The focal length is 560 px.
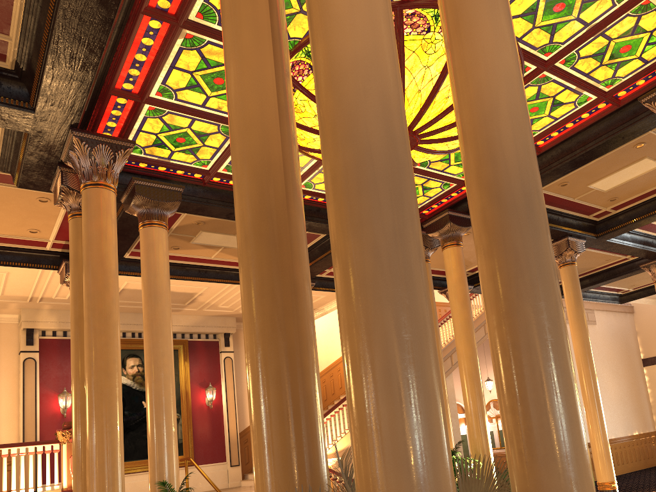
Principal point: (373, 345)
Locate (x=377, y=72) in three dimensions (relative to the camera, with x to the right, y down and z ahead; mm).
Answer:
(7, -1023, 2087)

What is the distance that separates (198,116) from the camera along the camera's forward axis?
6410 millimetres

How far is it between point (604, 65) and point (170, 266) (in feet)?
27.0

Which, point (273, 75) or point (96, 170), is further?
point (96, 170)

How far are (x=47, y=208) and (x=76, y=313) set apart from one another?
272 cm

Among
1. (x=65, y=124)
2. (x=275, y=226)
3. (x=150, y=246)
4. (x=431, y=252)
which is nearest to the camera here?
(x=275, y=226)

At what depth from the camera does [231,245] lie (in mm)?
10480

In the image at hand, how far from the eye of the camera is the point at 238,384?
1645cm

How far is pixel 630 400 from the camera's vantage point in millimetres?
22055

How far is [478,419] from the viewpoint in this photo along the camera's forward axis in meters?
8.97

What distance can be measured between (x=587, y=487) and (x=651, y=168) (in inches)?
348

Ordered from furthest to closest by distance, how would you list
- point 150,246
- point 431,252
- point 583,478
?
point 431,252 > point 150,246 > point 583,478

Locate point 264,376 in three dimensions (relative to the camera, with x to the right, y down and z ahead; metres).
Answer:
(-0.49, 0.14, 2.55)

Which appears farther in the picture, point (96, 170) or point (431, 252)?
point (431, 252)

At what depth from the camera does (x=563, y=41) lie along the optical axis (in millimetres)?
6011

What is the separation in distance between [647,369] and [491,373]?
698 centimetres

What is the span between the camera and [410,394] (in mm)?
1862

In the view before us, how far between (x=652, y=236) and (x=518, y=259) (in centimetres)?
1232

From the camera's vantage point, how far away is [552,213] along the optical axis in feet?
35.4

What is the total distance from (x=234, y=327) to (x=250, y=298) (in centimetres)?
1387

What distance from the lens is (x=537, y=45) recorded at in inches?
237

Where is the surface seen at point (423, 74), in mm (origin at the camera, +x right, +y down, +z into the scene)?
(486, -2733, 5625)

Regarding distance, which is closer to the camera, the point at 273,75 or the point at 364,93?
the point at 364,93
